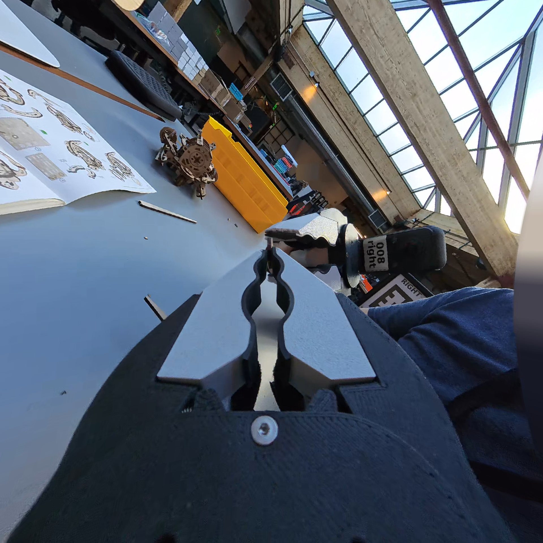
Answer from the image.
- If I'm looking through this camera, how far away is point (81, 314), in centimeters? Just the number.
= 14.9
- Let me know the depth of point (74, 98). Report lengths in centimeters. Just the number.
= 31.0
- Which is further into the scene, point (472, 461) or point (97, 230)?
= point (472, 461)
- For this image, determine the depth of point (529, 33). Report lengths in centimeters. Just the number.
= 378.8
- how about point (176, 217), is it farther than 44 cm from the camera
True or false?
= false
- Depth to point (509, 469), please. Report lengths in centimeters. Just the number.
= 21.4
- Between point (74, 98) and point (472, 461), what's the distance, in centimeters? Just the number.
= 64.4
